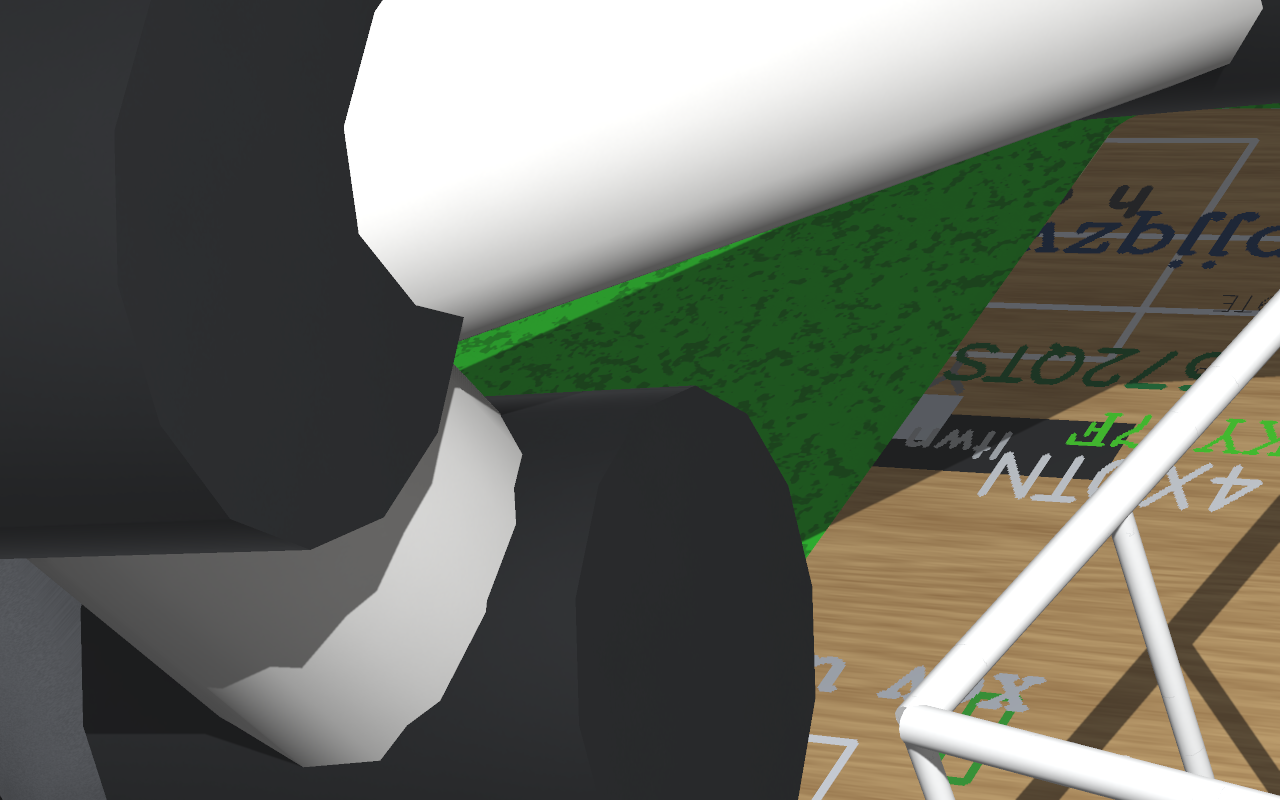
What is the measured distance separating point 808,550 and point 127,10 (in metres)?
0.48

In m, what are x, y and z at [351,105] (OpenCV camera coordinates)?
(-0.048, -0.049, 0.599)

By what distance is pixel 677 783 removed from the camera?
0.69m

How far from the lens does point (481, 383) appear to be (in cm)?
113.5

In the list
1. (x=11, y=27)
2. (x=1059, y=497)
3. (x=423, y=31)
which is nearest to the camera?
(x=11, y=27)

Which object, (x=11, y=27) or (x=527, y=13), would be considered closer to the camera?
(x=11, y=27)

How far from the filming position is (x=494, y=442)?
2.215 feet

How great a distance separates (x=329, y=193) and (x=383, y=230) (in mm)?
14

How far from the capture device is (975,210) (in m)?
1.12

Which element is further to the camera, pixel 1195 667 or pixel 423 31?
pixel 1195 667

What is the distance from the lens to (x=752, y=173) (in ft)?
2.12

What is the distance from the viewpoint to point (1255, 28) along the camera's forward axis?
0.71 metres

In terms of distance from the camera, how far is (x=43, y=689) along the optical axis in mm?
927

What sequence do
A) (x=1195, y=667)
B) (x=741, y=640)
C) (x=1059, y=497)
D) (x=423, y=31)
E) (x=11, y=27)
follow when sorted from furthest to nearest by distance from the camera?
(x=1059, y=497) → (x=1195, y=667) → (x=741, y=640) → (x=423, y=31) → (x=11, y=27)

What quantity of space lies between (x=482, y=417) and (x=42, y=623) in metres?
0.28

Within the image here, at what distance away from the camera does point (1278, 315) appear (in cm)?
62.6

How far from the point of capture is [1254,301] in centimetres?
102.8

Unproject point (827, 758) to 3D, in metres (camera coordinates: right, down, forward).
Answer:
(0.048, 0.091, 0.918)

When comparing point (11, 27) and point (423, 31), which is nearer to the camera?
point (11, 27)

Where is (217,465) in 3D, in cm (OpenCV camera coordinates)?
(-6.6, 1.0, 56.0)

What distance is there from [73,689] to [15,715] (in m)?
0.02

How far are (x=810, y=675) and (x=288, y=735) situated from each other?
122mm

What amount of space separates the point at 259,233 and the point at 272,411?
2.8 centimetres
